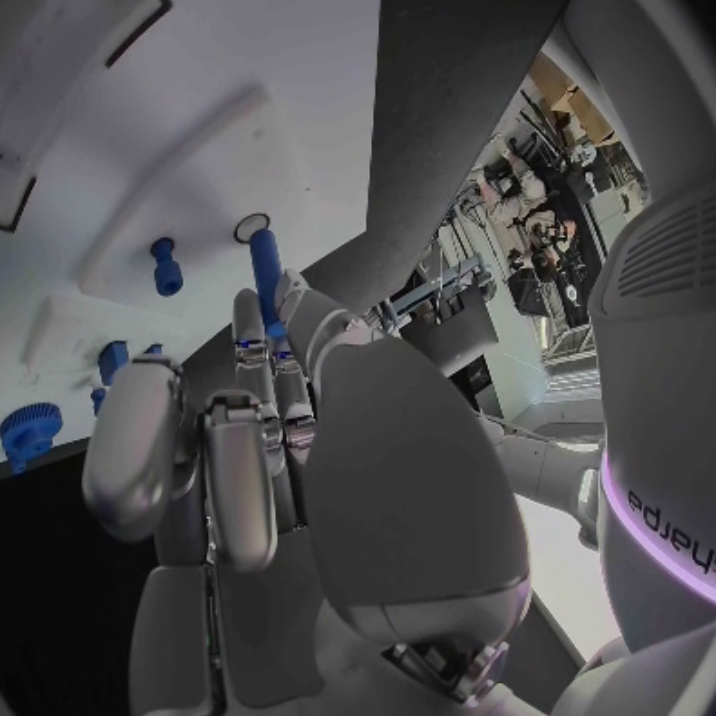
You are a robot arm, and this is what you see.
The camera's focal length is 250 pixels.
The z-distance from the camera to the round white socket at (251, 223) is 4.9 inches.
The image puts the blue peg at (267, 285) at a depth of 5.1 inches.
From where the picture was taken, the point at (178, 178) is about 2.8 inches away.
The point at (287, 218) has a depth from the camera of 5.8 inches.
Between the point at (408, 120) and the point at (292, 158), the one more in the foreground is the point at (292, 158).
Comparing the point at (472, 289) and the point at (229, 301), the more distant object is the point at (472, 289).
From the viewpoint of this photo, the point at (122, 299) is 3.7 inches away.
